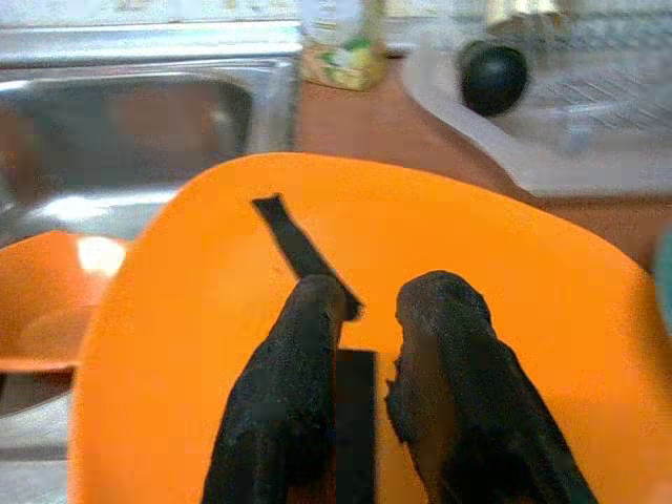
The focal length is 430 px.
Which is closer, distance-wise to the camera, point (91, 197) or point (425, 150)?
point (425, 150)

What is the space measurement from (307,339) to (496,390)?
31mm

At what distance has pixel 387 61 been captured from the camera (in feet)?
1.425

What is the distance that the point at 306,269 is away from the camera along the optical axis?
0.199 metres

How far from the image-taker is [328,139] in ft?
1.076

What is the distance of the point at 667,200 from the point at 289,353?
10.60 inches

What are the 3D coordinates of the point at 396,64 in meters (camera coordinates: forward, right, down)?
(0.429, 0.062, -0.187)

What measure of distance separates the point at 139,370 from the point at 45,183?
0.435 m

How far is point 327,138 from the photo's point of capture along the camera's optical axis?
1.081ft

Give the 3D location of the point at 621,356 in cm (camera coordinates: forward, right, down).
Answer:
(16.3, 11.0, 4.2)

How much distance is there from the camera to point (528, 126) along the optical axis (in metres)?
0.290

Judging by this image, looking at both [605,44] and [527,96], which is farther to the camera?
[605,44]

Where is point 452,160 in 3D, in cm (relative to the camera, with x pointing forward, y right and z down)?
(29.5, 8.2, -6.2)

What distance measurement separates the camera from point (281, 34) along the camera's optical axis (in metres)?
0.455

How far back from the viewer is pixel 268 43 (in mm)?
449

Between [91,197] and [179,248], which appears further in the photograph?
[91,197]

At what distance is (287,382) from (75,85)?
18.86 inches

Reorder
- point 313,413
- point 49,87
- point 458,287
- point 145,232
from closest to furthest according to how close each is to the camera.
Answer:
point 313,413, point 458,287, point 145,232, point 49,87

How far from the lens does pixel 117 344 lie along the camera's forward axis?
153 millimetres

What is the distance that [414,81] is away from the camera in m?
0.360

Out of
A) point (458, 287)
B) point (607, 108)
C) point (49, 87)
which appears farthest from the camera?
point (49, 87)

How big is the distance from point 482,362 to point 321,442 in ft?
0.091

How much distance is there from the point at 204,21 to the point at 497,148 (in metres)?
0.373
